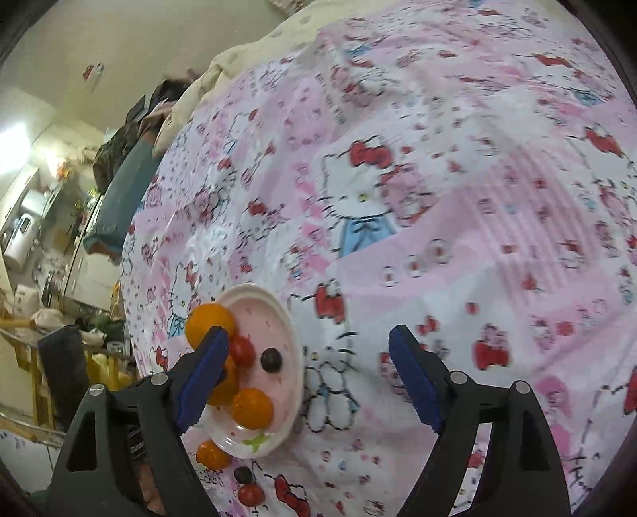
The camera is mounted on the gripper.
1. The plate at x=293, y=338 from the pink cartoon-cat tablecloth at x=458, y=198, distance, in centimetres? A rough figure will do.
18 centimetres
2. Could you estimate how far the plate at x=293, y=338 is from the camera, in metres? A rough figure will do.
0.21 metres
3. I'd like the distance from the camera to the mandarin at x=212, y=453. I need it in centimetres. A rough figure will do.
22 centimetres
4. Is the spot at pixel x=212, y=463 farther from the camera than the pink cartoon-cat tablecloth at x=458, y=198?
Yes
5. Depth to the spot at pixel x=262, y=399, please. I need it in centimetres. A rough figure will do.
21 centimetres
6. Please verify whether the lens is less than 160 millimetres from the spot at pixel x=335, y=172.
No
